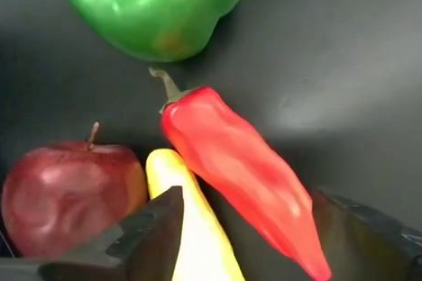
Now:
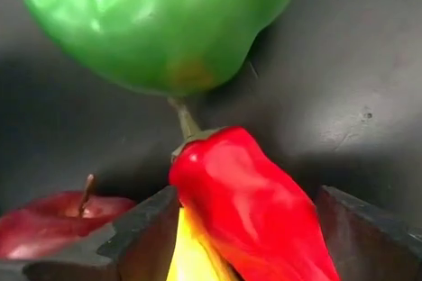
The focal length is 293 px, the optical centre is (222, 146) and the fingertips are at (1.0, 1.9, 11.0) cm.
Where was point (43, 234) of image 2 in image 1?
[63, 160]
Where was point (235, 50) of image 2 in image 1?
[204, 28]
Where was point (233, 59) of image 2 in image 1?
[203, 34]
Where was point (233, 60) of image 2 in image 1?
[203, 35]
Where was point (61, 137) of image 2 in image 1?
[61, 99]
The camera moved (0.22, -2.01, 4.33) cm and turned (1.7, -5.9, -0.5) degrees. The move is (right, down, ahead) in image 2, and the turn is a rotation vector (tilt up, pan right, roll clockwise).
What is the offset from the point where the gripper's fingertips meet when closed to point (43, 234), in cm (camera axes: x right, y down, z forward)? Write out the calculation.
In image 1: (63, 160)
Lens distortion: small
Corrected for the turn = (63, 160) rotated by (-1.7, 5.9, 0.5) degrees = (100, 167)
Disparity in y = 167 - 234 = -67 px
Pixels from centre = 167 - 146 = 21 px
Depth = (focal length * move down - pixels from centre * move ahead) / disparity = (293 * (-2.01) - 21 * 4.33) / (-67) = (-588.93 - 90.93) / (-67) = -679.86 / (-67) = 10.1 cm
Right of the camera = (x - centre x) * depth / focal length = (43 - 222) * 10.1 / 293 = -6.2 cm
Down from the camera = (y - centre y) * depth / focal length = (234 - 146) * 10.1 / 293 = 3.0 cm
From the fingertips = (right, down, depth) - fingertips = (-6.2, 3.0, 10.1) - (1.0, 1.9, 11.0) = (-7.2, 1.1, -0.9) cm
Is that point where the fingertips would close? no
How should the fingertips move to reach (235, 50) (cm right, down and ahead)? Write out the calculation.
In image 1: (204, 28)
Lens distortion: small
Corrected for the turn = (204, 28) rotated by (-1.7, 5.9, 0.5) degrees = (235, 38)
Disparity in y = 38 - 50 = -12 px
Pixels from centre = 38 - 146 = -108 px
Depth = (focal length * move down - pixels from centre * move ahead) / disparity = (293 * (-2.01) - (-108) * 4.33) / (-12) = (-588.93 - (-467.64)) / (-12) = -121.29 / (-12) = 10.1 cm
Right of the camera = (x - centre x) * depth / focal length = (235 - 222) * 10.1 / 293 = 0.4 cm
Down from the camera = (y - centre y) * depth / focal length = (50 - 146) * 10.1 / 293 = -3.3 cm
From the fingertips = (right, down, depth) - fingertips = (0.4, -3.3, 10.1) - (1.0, 1.9, 11.0) = (-0.6, -5.2, -0.9) cm
Is that point where the fingertips would close? no
